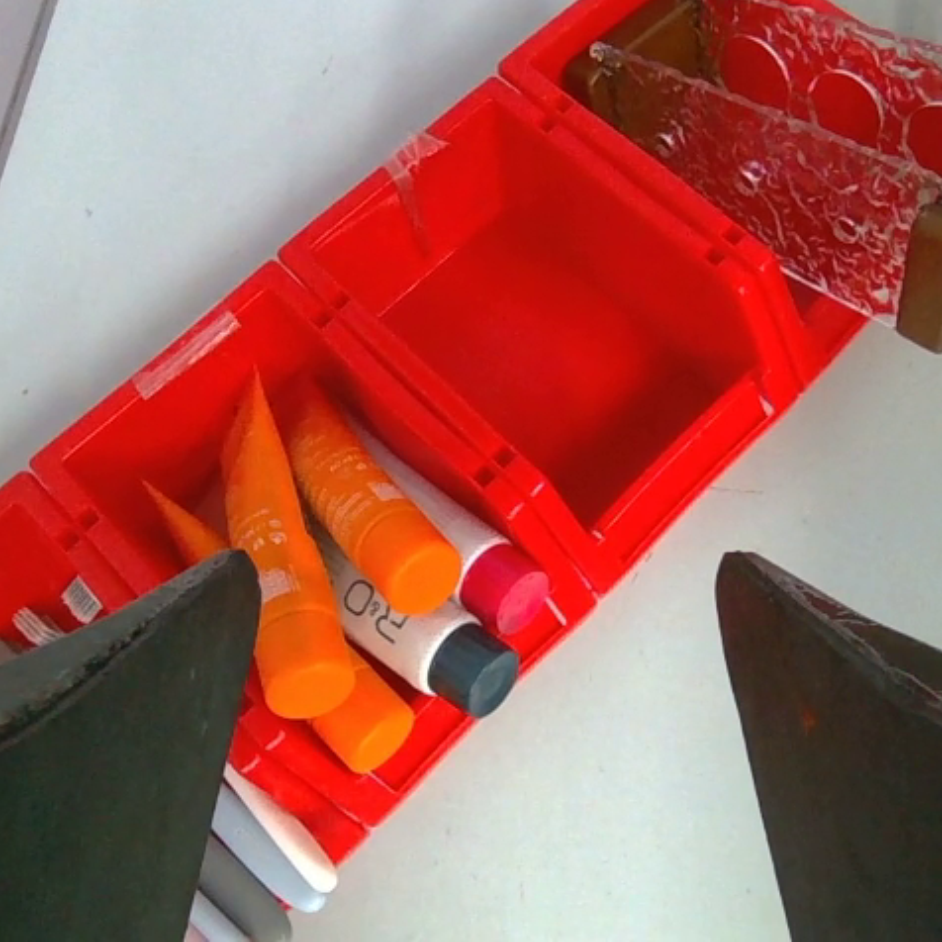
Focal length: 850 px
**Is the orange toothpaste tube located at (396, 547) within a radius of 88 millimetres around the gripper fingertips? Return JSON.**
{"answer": false}

